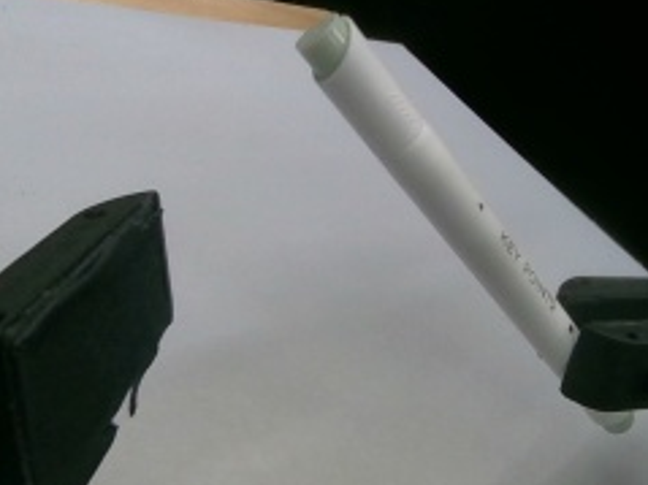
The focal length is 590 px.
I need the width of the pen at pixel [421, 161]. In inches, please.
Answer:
Maybe 0.5in.
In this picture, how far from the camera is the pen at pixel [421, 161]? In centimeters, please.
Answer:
Approximately 12.1cm.
